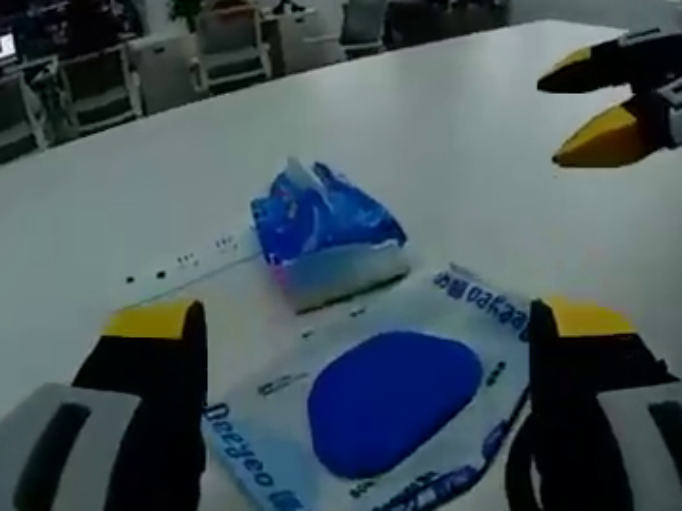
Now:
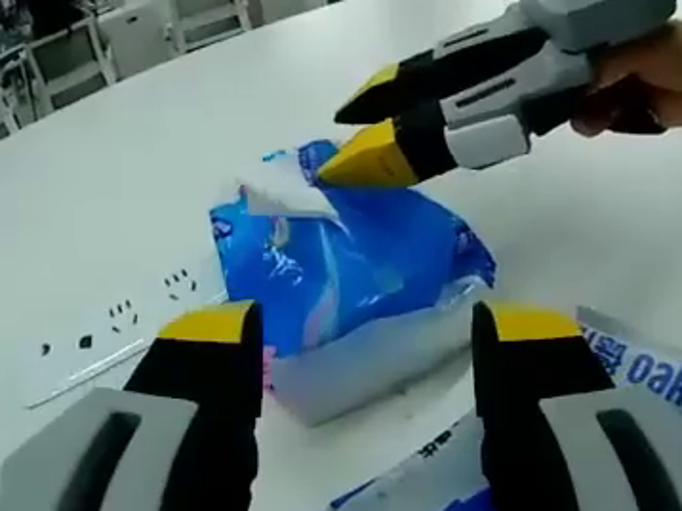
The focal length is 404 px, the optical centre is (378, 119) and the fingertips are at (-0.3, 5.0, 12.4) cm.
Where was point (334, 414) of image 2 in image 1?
[311, 307]
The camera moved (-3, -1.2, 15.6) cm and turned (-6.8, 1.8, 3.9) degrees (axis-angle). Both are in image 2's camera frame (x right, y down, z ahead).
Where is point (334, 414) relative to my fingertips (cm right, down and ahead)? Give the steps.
Same point in image 1: (311, 307)
Lens distortion: too large to triangulate
Depth by eye: about 13.4 cm
Right of the camera: about -1.8 cm
Down from the camera: about 12.2 cm
Offset = (right, down, depth) - fingertips = (-1.8, 12.2, 13.4) - (-0.3, 5.0, 12.4) = (-1.5, 7.2, 1.0) cm
Is that point where the fingertips would close? no
